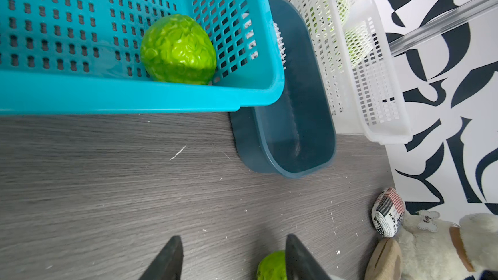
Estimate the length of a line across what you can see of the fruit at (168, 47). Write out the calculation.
Actual size ≈ 6.9 cm
Edges: (141, 45), (215, 51)
Size in the image = sqrt((215 - 141)^2 + (51 - 45)^2) = 74 px
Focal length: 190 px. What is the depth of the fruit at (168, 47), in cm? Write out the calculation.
Distance = focal length * actual size / size in the image = 190 * 6.9 / 74 = 17.7 cm
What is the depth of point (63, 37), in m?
0.172
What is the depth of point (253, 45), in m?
0.194
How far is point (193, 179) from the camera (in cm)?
21.8
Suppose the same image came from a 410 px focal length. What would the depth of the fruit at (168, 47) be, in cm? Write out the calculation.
Distance = focal length * actual size / size in the image = 410 * 6.9 / 74 = 38.2 cm
